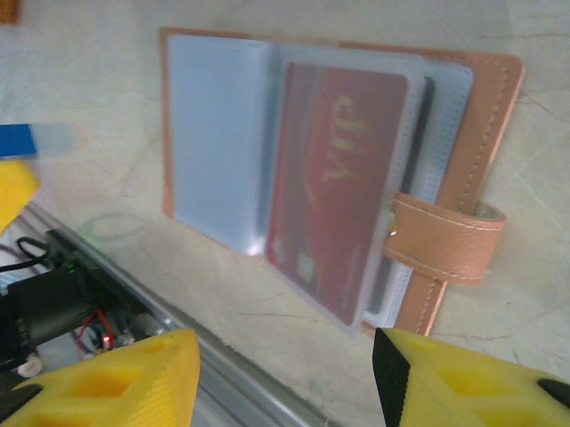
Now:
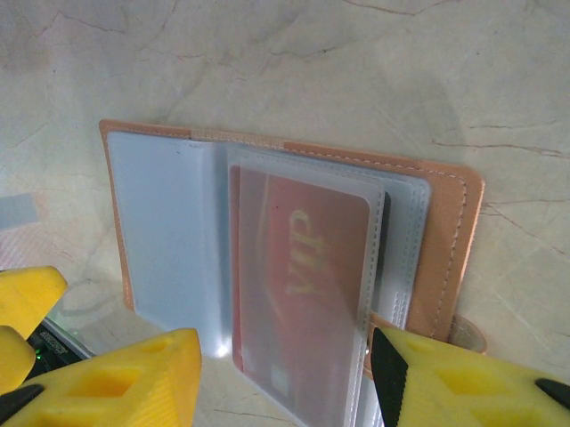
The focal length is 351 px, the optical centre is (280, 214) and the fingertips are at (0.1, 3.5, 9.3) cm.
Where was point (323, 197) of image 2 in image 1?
[369, 81]
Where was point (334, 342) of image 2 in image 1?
[360, 224]
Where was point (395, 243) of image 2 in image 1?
[433, 128]
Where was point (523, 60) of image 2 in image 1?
out of view
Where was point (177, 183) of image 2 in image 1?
[232, 83]
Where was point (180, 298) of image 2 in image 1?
[220, 198]
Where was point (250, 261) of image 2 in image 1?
[292, 152]
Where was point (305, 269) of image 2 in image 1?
[343, 154]
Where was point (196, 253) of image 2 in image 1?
[242, 151]
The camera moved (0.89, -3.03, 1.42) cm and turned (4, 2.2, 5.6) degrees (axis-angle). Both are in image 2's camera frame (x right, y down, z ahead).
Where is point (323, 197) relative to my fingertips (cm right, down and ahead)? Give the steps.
In image 1: (369, 81)
Lens distortion: small
With the camera's turn undone = (369, 81) rotated by (-4, -2.2, -5.6) degrees = (341, 102)
Disparity in y = 102 - 197 = -95 px
Pixels from centre = 102 - 214 = -112 px
Depth = (focal length × move down - pixels from centre × move ahead) / disparity = (351 × (-3.03) - (-112) × 1.42) / (-95) = (-1063.53 - (-159.04)) / (-95) = -904.49 / (-95) = 9.5 cm
Right of the camera = (x - centre x) × depth / focal length = (323 - 280) × 9.5 / 351 = 1.2 cm
Down from the camera = (y - centre y) × depth / focal length = (197 - 214) × 9.5 / 351 = -0.5 cm
From the fingertips = (right, down, depth) - fingertips = (1.2, -0.5, 9.5) - (0.1, 3.5, 9.3) = (1.1, -4.0, 0.2) cm
Would the fingertips close on that exact spot? no
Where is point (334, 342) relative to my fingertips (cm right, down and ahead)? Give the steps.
In image 1: (360, 224)
Lens distortion: small
With the camera's turn undone = (360, 224) rotated by (-4, -2.2, -5.6) degrees = (348, 241)
Disparity in y = 241 - 342 = -101 px
Pixels from centre = 241 - 214 = 27 px
Depth = (focal length × move down - pixels from centre × move ahead) / disparity = (351 × (-3.03) - 27 × 1.42) / (-101) = (-1063.53 - 38.34) / (-101) = -1101.87 / (-101) = 10.9 cm
Right of the camera = (x - centre x) × depth / focal length = (334 - 280) × 10.9 / 351 = 1.7 cm
Down from the camera = (y - centre y) × depth / focal length = (342 - 214) × 10.9 / 351 = 4.0 cm
From the fingertips = (right, down, depth) - fingertips = (1.7, 4.0, 10.9) - (0.1, 3.5, 9.3) = (1.6, 0.5, 1.6) cm
Would the fingertips close on that exact spot? maybe
